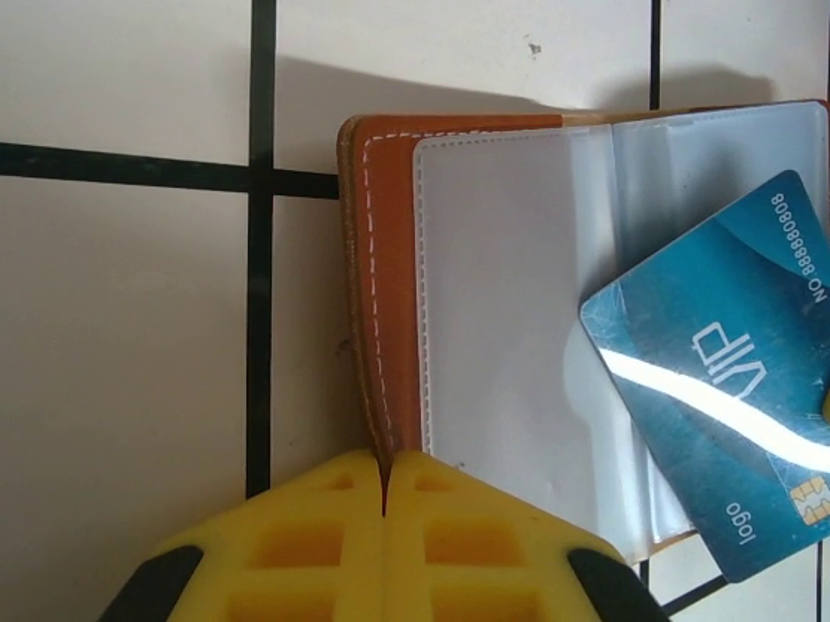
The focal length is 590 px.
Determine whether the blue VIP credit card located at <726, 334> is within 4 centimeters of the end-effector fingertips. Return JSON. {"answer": false}
